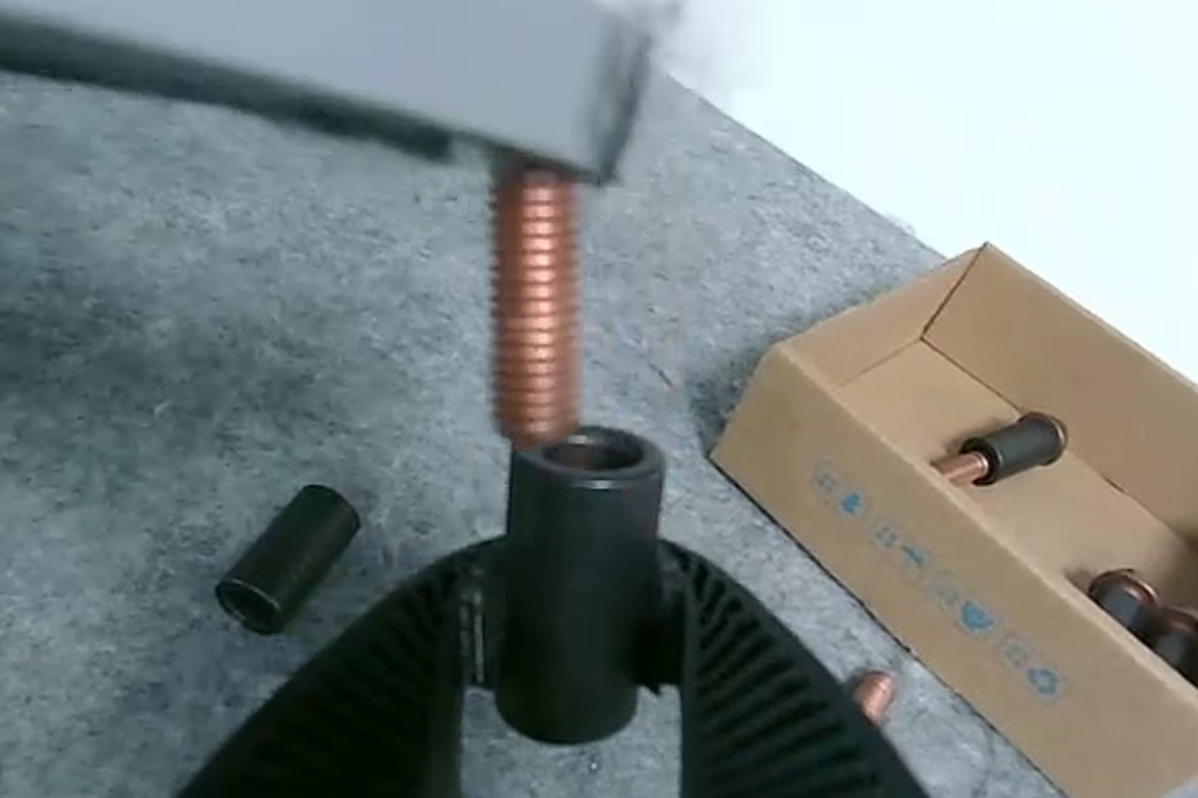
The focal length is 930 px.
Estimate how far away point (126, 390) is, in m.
0.255
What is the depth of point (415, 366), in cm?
29.5
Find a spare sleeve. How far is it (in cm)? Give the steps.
Position in the image: (287, 555)
Opposite edges: (240, 621), (340, 492)
Apparent span = √((340 − 240)² + (621 − 492)²) = 163 px
True span ≈ 3.8 cm
Depth = focal length × true span ÷ apparent span = 930 × 3.8 ÷ 163 = 21.7 cm
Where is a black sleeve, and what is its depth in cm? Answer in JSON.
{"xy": [582, 520], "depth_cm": 10.8}
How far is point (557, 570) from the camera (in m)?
0.111
